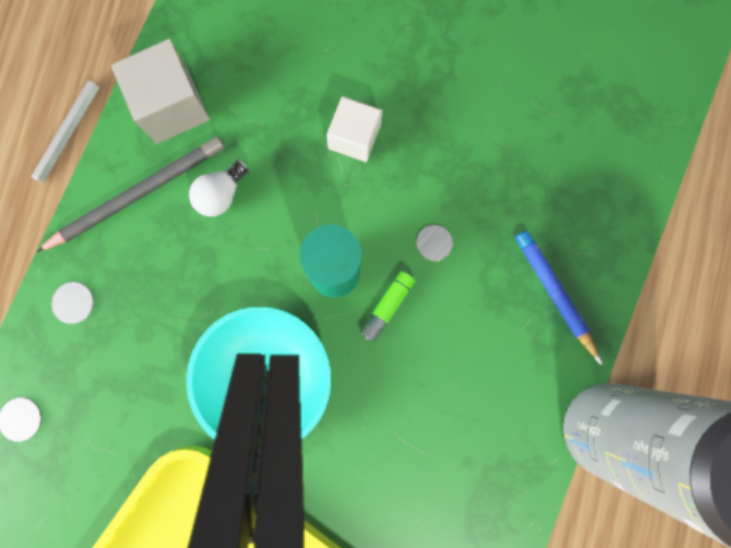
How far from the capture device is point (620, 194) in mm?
359

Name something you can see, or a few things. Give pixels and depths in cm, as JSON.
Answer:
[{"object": "bulb", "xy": [216, 189], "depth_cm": 33.0}, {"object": "pen", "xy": [556, 292], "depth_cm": 34.3}, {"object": "can", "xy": [700, 463], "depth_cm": 21.1}, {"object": "bowl", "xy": [255, 338], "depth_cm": 33.9}, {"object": "coin", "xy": [434, 242], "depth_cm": 35.1}, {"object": "cylinder", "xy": [332, 260], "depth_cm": 28.0}]

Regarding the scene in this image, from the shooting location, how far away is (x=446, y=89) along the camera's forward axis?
1.199ft

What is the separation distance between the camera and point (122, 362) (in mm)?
340

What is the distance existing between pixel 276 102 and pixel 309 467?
22.5cm

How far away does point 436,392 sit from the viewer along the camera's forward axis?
1.122 ft

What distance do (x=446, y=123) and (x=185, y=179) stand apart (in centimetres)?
16.7

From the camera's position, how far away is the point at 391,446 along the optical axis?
338mm

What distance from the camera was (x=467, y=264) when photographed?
35.2cm

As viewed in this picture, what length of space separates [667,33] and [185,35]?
0.304 m

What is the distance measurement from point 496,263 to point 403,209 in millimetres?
65

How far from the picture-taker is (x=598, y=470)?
0.302m

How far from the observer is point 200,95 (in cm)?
36.2

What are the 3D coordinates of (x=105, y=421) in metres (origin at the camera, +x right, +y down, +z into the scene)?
(-0.157, 0.089, 0.336)

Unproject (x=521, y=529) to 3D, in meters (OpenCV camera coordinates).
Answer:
(0.089, 0.146, 0.334)
